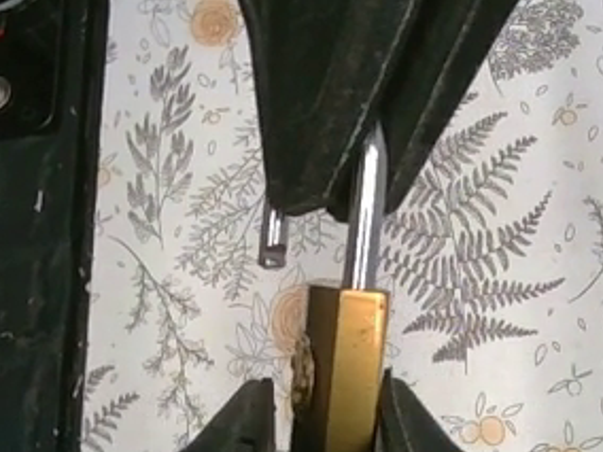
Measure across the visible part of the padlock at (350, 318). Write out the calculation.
Actual size ~ 1.2 cm
Edge pixels: (309, 314), (388, 322)
Size in the image = sqrt((388 - 309)**2 + (322 - 314)**2) = 79 px
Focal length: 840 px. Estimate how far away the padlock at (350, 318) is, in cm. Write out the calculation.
Depth = focal length * actual size / size in the image = 840 * 1.2 / 79 = 12.8 cm
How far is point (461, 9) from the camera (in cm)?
11.3
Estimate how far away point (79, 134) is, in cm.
44.9
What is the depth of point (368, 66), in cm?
11.2
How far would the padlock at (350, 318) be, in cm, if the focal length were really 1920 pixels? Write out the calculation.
Depth = focal length * actual size / size in the image = 1920 * 1.2 / 79 = 29.2 cm
